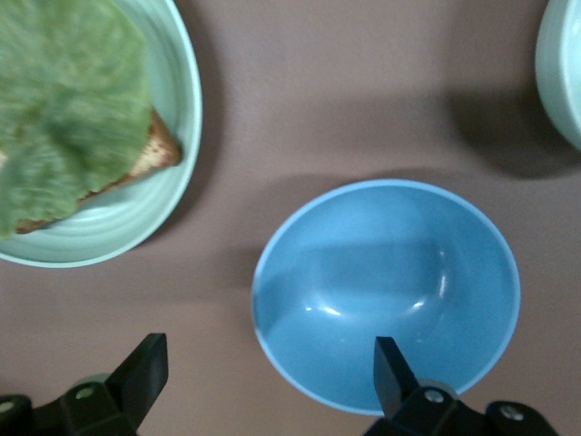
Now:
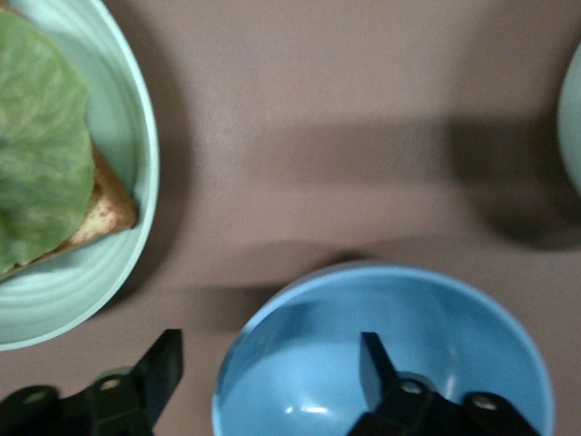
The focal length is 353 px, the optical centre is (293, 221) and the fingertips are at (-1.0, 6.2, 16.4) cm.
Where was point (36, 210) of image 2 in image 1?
[101, 148]
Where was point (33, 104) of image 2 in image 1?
[97, 57]
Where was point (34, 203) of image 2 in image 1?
[100, 141]
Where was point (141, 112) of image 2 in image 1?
[183, 64]
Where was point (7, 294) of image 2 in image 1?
[74, 225]
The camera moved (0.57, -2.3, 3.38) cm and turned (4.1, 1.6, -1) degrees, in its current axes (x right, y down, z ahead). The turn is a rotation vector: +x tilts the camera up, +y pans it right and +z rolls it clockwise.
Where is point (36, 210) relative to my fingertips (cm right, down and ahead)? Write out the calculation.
Same point in image 1: (101, 148)
Lens distortion: small
With the camera's turn undone = (101, 148) rotated by (-4.1, -1.6, 1) degrees = (92, 170)
Shift in x = 92 - 36 = 56 px
Pixels from centre = 92 - 293 = -201 px
Depth = (focal length × move right - pixels from centre × move ahead) / shift = (353 × 0.57 - (-201) × 3.38) / 56 = (201.21 - (-679.38)) / 56 = 880.59 / 56 = 15.7 cm
Right of the camera ≈ -11.6 cm
Down from the camera ≈ -0.5 cm
Offset = (right, down, depth) - fingertips = (-11.6, -0.5, 15.7) - (-1.0, 6.2, 16.4) = (-10.6, -6.7, -0.7) cm
Between the fingers? no
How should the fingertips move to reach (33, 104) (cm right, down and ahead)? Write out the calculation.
Same point in image 1: (97, 57)
Lens distortion: small
With the camera's turn undone = (97, 57) rotated by (-4.1, -1.6, 1) degrees = (93, 81)
Shift in x = 93 - 33 = 60 px
Pixels from centre = 93 - 293 = -200 px
Depth = (focal length × move right - pixels from centre × move ahead) / shift = (353 × 0.57 - (-200) × 3.38) / 60 = (201.21 - (-676)) / 60 = 877.21 / 60 = 14.6 cm
Right of the camera ≈ -10.9 cm
Down from the camera ≈ -4.9 cm
Offset = (right, down, depth) - fingertips = (-10.9, -4.9, 14.6) - (-1.0, 6.2, 16.4) = (-9.9, -11.1, -1.8) cm
Between the fingers? no
